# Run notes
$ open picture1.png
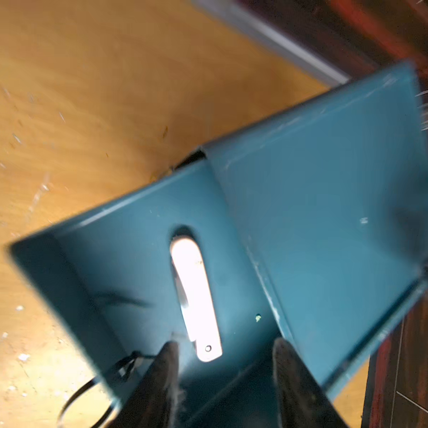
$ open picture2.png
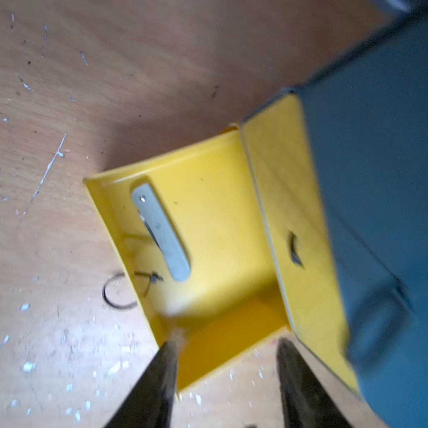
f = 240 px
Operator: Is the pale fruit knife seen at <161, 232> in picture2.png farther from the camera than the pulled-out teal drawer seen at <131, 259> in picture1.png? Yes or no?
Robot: Yes
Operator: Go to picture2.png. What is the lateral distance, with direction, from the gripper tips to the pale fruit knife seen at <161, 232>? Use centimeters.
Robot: Left by 6 cm
